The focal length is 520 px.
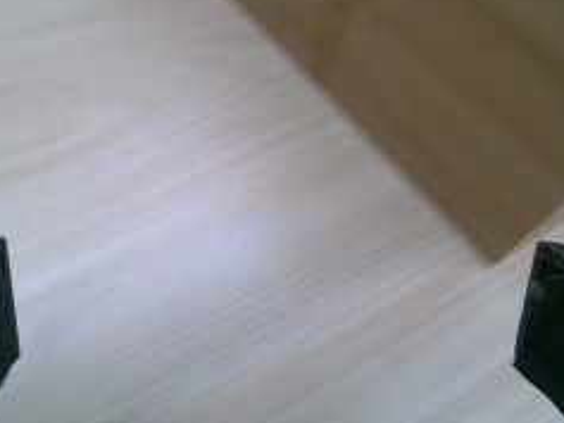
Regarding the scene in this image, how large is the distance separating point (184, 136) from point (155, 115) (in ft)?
0.044

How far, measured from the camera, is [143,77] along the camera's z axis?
181 mm

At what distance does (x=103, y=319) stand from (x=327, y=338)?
58 mm

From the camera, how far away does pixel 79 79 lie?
0.174 meters

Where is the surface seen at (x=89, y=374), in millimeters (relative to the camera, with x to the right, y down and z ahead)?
(-46, 39, 117)

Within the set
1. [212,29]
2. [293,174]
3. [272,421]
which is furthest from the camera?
[212,29]

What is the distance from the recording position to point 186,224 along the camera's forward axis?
0.486 ft

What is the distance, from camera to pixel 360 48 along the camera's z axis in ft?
0.561

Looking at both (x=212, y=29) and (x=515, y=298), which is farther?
(x=212, y=29)

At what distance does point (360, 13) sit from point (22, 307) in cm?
13.1

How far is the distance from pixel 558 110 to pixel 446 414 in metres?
0.077

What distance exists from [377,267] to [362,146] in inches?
1.89

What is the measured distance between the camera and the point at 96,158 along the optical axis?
0.156m

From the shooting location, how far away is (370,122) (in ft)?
0.589

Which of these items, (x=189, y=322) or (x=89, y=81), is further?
(x=89, y=81)

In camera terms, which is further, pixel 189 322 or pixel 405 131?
pixel 405 131

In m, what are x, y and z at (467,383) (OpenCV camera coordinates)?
(0.047, 0.045, 0.138)

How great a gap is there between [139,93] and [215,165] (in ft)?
0.131

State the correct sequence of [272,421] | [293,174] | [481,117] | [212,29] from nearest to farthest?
[272,421] → [481,117] → [293,174] → [212,29]

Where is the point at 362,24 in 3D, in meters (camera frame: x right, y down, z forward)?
(0.025, -0.058, 0.167)

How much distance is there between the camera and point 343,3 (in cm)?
17.0

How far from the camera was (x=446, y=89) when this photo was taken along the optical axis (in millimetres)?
152

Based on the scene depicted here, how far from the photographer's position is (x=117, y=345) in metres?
0.123
